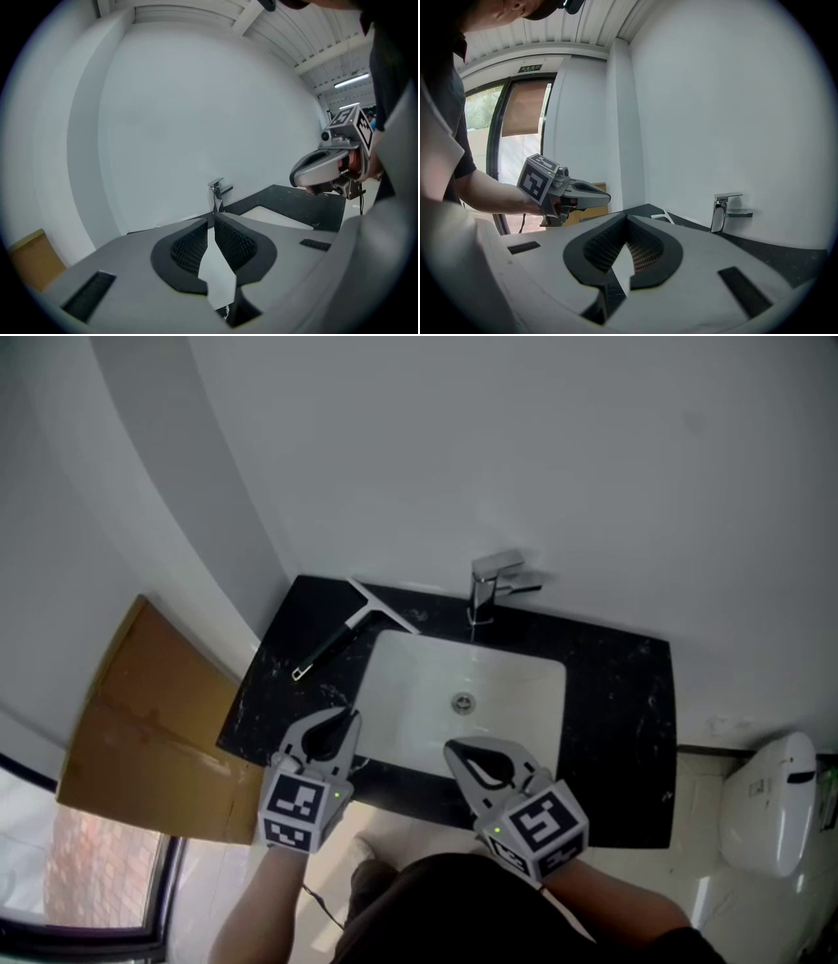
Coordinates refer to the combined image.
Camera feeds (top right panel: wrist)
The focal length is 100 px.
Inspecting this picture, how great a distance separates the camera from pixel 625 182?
70.2cm

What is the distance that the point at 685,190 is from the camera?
0.457 meters

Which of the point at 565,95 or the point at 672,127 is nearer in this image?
the point at 672,127

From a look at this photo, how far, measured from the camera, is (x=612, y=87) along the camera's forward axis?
30.80 inches

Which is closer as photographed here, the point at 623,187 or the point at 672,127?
the point at 672,127

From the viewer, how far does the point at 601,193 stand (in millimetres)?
224

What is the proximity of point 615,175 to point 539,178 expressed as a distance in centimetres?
64.3

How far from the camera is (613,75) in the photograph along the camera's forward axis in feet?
2.446

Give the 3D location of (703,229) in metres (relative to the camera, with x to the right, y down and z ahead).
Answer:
(0.328, 0.281, 0.333)

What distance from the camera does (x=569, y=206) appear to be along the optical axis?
0.177 meters

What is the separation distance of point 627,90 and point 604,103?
0.406 metres

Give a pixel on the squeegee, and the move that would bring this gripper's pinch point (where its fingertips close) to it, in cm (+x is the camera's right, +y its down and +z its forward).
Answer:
(666,216), offset (20.3, 22.0, 37.2)

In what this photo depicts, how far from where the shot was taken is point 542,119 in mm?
1153

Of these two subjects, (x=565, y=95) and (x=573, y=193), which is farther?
(x=565, y=95)

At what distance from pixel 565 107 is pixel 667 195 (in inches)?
50.14

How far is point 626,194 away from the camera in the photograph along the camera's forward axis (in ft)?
2.297

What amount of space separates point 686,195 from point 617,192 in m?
0.483

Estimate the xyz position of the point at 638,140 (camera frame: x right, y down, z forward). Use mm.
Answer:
(71, -200, 750)
